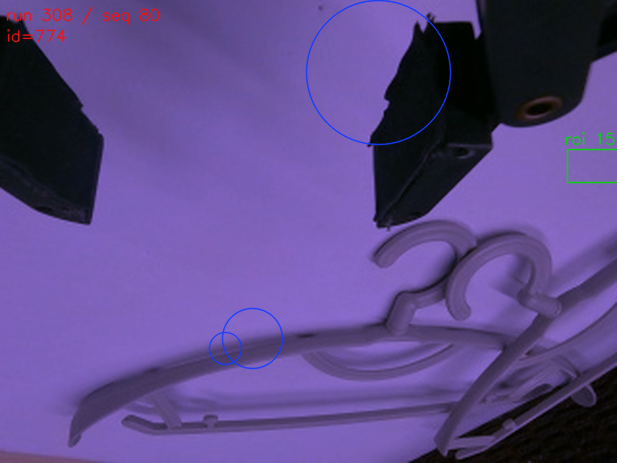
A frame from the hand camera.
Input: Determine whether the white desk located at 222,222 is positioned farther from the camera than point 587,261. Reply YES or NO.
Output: NO
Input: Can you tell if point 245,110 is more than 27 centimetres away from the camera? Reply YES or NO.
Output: NO
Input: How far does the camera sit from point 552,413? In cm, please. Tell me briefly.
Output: Around 39.2 centimetres.
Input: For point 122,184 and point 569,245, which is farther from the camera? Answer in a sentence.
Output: Point 569,245 is further away.
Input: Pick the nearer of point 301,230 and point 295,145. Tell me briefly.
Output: Closer: point 295,145
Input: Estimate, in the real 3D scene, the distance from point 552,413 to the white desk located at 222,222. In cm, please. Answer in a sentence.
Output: My estimate is 36.4 centimetres.
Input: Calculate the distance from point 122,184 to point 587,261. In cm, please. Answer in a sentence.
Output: It's about 28.1 centimetres.
